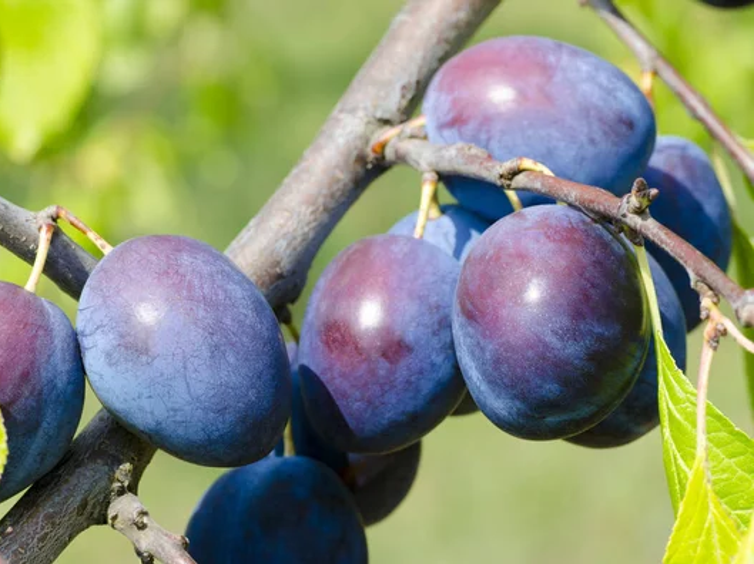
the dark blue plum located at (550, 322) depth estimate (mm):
289
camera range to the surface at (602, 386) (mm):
292
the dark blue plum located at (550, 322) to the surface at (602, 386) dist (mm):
15
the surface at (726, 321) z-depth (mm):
263
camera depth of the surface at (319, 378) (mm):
325
